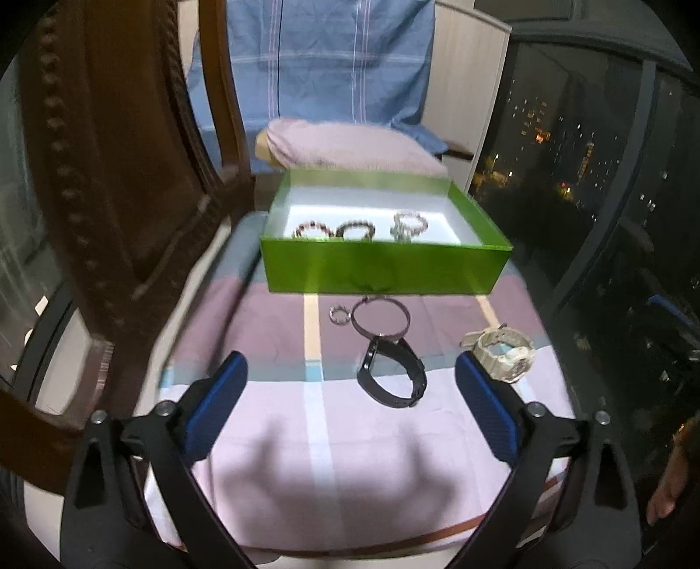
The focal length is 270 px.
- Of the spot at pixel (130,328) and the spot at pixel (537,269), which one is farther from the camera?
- The spot at pixel (537,269).
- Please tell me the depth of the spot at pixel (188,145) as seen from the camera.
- 0.193 meters.
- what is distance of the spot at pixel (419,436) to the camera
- 0.183 meters.
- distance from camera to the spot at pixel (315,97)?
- 0.838 meters.
